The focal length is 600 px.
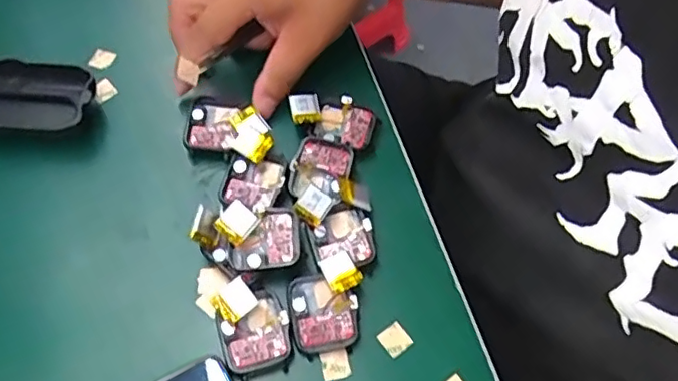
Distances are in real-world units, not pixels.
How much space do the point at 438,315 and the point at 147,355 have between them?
166 millimetres

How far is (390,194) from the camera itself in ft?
1.234

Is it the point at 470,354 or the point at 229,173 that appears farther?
the point at 229,173

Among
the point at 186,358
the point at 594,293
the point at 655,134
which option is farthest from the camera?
the point at 186,358

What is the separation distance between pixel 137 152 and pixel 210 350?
0.519 feet

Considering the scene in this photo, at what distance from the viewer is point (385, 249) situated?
36.4 centimetres

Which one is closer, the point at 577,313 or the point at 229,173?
the point at 577,313

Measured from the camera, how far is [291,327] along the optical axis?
0.341 m

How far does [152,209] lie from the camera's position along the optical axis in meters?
0.385

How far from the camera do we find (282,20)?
0.389 m

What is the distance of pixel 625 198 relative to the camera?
264 millimetres

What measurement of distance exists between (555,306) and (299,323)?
140 mm

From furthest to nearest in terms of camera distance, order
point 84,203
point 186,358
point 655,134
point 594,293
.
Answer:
point 84,203 → point 186,358 → point 594,293 → point 655,134

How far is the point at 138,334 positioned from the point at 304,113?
173mm

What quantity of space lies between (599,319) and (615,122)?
0.096 meters

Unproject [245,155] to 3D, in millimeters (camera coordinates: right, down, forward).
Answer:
(-61, -23, 392)

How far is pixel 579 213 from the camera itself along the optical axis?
0.983 ft

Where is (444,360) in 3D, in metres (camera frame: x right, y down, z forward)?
(0.060, 0.097, 0.343)

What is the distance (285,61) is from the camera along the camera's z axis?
0.396m

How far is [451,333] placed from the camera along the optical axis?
1.145ft

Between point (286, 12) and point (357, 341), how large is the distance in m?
0.209

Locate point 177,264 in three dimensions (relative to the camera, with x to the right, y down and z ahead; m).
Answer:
(-0.098, 0.045, 0.363)

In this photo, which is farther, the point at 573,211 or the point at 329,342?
the point at 329,342
